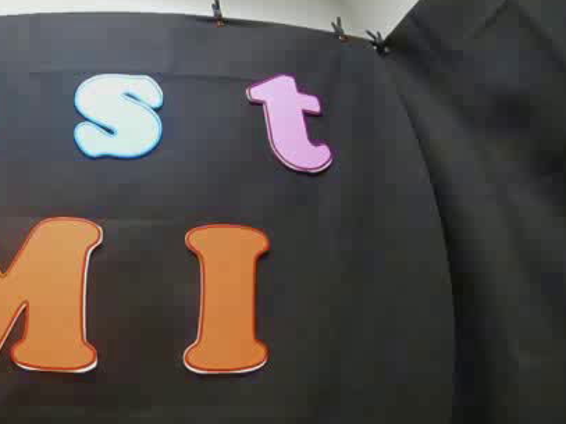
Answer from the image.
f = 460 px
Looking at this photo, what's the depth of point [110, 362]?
Depth: 70.1 cm.
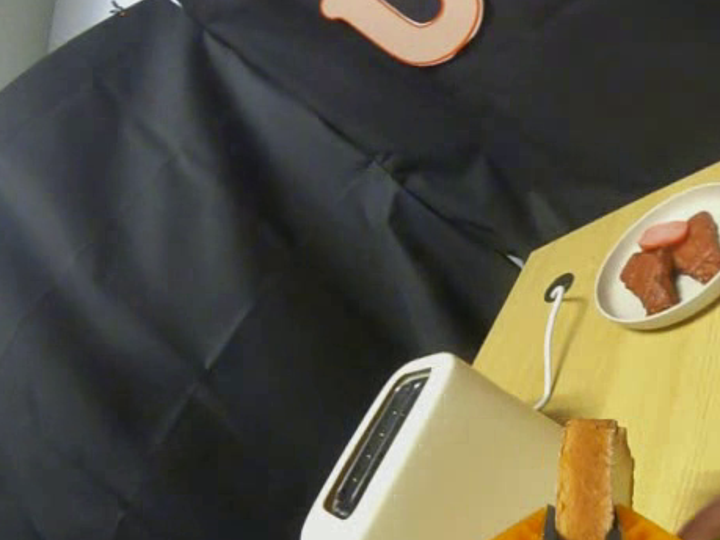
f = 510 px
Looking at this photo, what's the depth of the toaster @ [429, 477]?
Depth: 32.0 cm.
